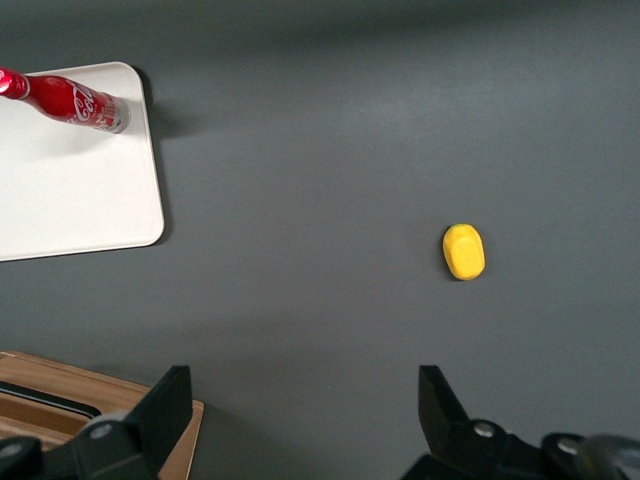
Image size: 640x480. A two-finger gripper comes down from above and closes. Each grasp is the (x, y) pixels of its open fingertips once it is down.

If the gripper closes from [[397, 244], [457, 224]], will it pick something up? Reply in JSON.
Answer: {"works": false, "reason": "finger_hits_object"}

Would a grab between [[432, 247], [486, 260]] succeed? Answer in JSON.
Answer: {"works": true}

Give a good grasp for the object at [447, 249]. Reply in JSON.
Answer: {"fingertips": [[442, 274], [480, 228]]}

